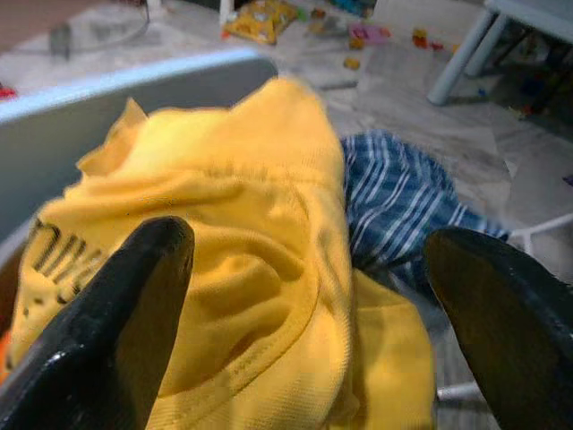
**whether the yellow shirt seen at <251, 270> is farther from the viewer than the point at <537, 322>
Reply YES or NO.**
YES.

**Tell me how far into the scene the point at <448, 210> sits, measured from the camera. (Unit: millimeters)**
216 mm.

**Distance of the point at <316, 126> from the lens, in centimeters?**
19 cm.

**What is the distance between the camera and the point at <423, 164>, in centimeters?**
28 cm.

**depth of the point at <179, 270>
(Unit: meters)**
0.09 m.

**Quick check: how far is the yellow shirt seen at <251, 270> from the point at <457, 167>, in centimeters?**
128 cm.

